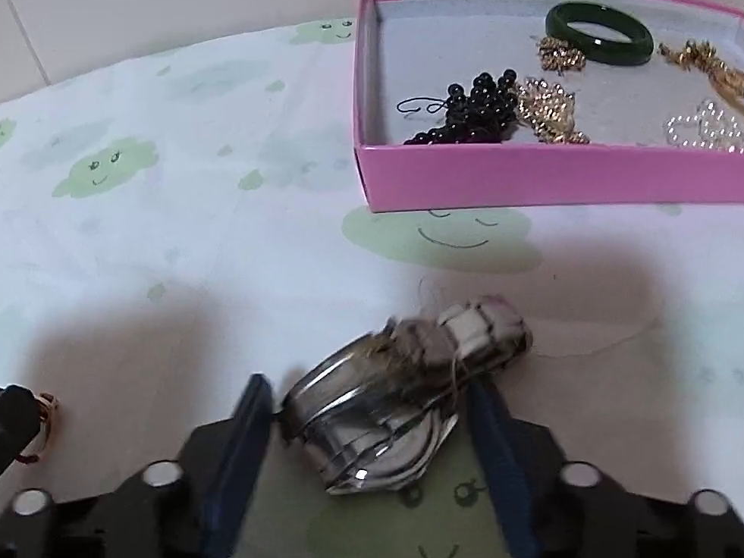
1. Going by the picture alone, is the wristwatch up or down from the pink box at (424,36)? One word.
Down.
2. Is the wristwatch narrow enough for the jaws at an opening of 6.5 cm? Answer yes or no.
Yes.
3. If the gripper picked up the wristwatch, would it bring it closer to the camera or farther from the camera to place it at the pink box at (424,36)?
Farther.
